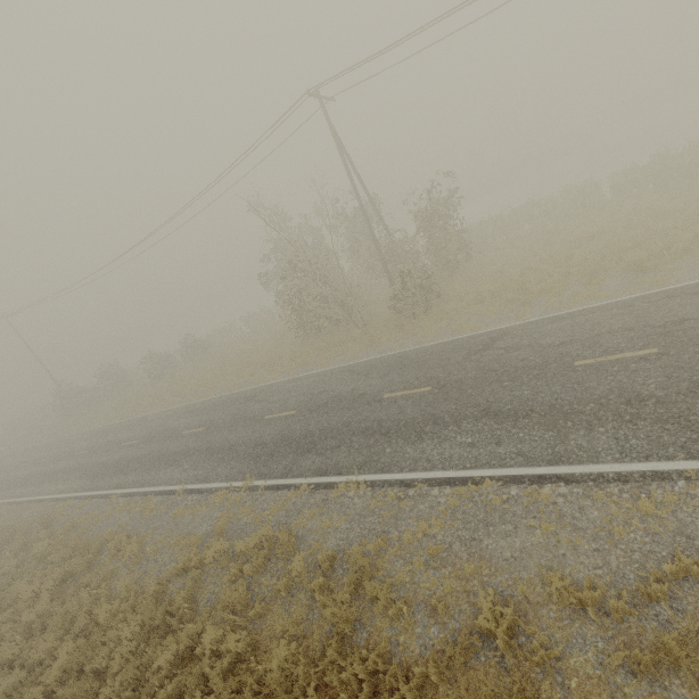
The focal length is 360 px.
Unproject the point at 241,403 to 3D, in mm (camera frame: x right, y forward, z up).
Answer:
(-5545, 18680, -2779)

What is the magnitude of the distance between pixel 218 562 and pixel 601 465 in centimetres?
938

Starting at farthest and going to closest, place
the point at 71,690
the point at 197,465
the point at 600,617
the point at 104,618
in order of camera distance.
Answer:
the point at 197,465 → the point at 104,618 → the point at 71,690 → the point at 600,617

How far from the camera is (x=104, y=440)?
2413 cm

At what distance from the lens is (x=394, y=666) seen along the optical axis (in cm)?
578

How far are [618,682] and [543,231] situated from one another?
22.1m

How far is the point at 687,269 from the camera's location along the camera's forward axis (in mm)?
12062

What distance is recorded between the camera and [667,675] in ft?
14.6

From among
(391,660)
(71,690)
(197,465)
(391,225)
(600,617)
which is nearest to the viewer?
(600,617)

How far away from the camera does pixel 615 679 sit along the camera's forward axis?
15.2 ft

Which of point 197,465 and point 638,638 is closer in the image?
point 638,638

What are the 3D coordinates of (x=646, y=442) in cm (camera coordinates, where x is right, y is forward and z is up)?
(572, 706, -179)

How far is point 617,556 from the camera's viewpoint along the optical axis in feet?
18.9

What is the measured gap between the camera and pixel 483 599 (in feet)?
18.4

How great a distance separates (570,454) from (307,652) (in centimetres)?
640

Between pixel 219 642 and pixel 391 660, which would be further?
pixel 219 642

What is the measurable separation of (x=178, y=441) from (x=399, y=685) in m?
15.4

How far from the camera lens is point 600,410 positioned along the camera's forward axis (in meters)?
8.16

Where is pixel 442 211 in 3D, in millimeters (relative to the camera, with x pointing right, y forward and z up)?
(4910, 19408, 7340)

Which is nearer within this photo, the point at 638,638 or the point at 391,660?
the point at 638,638

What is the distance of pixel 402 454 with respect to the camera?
9821 millimetres
